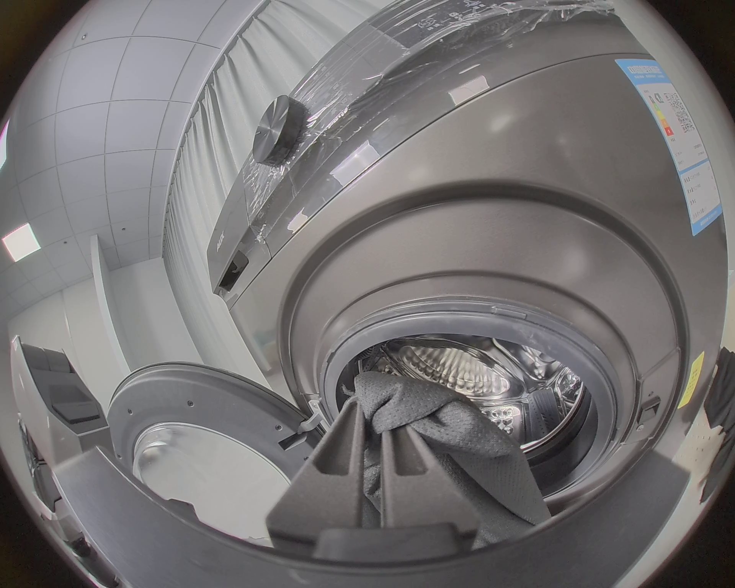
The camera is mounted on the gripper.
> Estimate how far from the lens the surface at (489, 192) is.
About 9.0 centimetres.
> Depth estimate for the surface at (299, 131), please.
About 12.0 centimetres.
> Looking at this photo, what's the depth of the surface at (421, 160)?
About 9.7 centimetres.
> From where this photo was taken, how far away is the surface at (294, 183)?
About 14.0 centimetres.
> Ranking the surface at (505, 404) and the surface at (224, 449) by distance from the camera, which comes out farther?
The surface at (505, 404).
